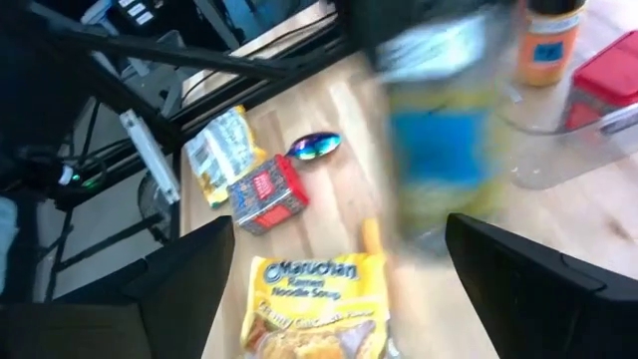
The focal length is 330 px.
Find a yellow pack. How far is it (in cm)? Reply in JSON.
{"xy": [315, 318], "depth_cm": 28.8}
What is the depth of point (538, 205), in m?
0.29
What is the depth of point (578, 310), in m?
0.06
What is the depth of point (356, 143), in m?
0.41
